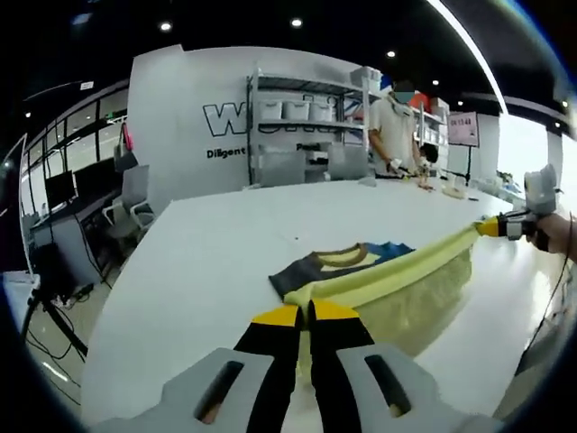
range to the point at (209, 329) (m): 0.23
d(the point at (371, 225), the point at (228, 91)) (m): 2.54
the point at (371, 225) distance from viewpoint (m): 0.56
